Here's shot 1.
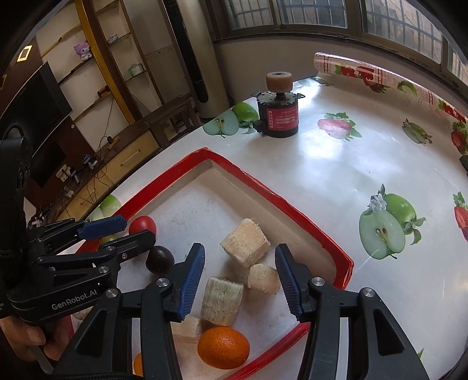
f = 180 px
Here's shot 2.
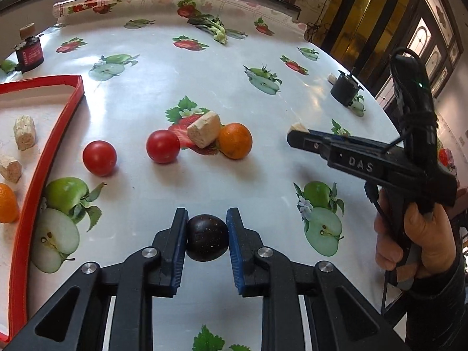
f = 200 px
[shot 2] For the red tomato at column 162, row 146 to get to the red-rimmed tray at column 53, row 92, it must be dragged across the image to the left.
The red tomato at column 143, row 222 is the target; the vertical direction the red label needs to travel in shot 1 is down.
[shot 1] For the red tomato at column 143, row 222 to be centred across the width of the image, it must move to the right.
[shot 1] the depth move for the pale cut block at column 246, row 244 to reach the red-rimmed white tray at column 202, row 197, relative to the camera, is farther
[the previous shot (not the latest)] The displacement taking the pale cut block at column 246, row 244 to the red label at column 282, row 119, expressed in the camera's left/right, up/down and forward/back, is 0.052 m to the right, 0.143 m up and 0.088 m forward.
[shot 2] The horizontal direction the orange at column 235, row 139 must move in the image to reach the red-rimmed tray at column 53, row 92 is left.
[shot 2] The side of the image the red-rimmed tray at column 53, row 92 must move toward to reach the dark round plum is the right.
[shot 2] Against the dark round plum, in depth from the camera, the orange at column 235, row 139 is farther.
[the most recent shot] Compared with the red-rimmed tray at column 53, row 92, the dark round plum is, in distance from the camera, closer.
